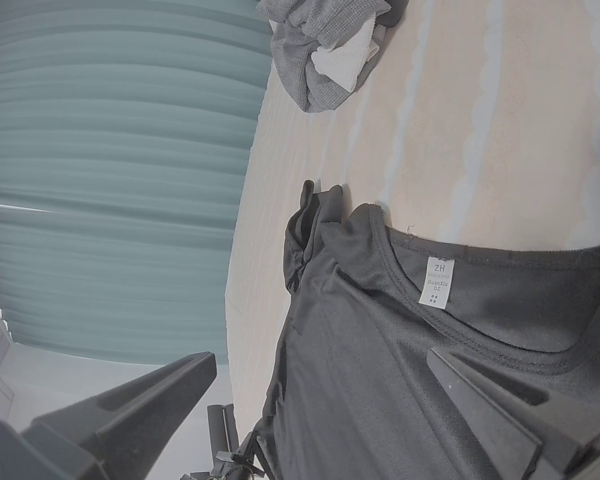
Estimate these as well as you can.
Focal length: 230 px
[request] Which is at a greater distance from the camera, pixel <241, 50> or pixel <305, 207>?
[reply] pixel <241, 50>
[request] Which is at a greater distance from the camera, pixel <481, 305> or pixel <227, 290>?
[reply] pixel <227, 290>
[request] Which is at a greater distance from the camera, pixel <229, 310> or pixel <366, 326>?
[reply] pixel <229, 310>
[request] What depth does the camera see pixel <383, 232> at (cm)? Number only.
[reply] 18.8
[request] Estimate, in the real 3D scene, the distance from pixel <229, 310> to pixel <241, 50>. Report lengths in cm. Number only.
[reply] 151.5
[request] What's the as-the-crow-flies distance from pixel <305, 207> to pixel <227, 290> (cm)? Number only.
[reply] 118.8
